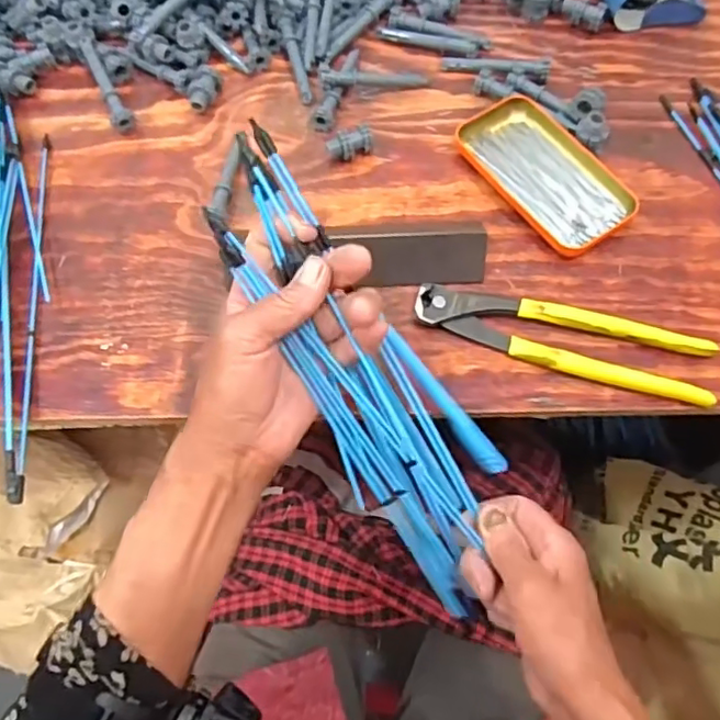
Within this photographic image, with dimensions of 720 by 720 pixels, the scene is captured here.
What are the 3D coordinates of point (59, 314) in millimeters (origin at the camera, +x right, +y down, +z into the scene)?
(-223, -35, 480)

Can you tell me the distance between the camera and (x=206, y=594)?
360mm

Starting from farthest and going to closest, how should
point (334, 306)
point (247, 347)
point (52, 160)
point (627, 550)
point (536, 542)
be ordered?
point (627, 550), point (52, 160), point (536, 542), point (334, 306), point (247, 347)

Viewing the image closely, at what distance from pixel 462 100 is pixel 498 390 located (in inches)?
10.85

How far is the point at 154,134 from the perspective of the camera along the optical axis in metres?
0.56

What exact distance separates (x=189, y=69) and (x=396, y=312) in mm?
299

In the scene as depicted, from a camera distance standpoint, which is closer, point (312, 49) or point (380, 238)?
point (380, 238)

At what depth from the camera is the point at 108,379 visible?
0.46 meters

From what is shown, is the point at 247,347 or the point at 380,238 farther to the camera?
the point at 380,238

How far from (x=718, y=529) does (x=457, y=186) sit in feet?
1.85

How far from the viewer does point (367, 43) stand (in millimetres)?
574

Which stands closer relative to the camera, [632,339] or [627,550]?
[632,339]

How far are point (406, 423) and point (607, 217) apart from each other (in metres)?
0.23

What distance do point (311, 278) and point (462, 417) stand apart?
0.475ft

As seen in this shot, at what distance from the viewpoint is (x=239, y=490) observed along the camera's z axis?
1.166 ft

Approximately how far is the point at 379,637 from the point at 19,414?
82.2 cm

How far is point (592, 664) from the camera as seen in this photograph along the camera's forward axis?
0.35 m

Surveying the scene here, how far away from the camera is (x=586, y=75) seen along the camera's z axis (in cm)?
55.7

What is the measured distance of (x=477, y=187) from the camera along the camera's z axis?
50.7cm

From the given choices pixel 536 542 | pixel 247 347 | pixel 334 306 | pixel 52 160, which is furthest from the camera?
pixel 52 160

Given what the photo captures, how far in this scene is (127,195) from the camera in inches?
20.62

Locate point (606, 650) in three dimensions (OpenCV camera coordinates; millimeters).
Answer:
(135, 158, 361)

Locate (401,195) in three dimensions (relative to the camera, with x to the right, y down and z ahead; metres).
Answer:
(0.033, -0.133, 0.510)
